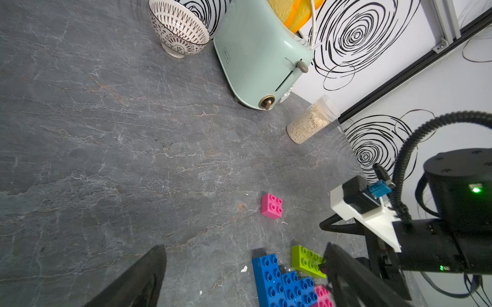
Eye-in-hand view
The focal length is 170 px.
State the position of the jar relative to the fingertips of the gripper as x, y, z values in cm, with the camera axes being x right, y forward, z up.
16.7, 34.3, 12.5

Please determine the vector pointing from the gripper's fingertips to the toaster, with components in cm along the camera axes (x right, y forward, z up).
2.2, 24.7, 22.6

